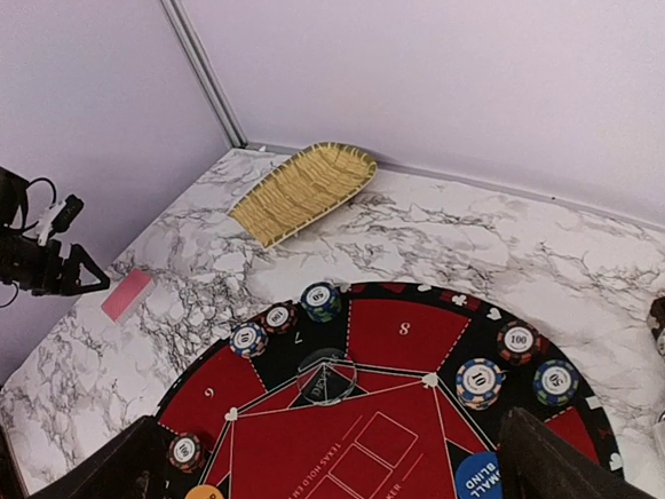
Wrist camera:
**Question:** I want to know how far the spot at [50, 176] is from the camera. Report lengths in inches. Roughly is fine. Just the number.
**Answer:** 22

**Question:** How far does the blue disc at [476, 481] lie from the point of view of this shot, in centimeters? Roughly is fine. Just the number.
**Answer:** 27

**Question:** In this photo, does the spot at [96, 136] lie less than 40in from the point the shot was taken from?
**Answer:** yep

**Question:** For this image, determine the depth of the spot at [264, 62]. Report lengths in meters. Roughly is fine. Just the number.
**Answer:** 0.62

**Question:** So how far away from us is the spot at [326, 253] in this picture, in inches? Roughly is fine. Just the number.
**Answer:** 20

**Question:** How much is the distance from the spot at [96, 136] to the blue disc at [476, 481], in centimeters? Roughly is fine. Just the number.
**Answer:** 75

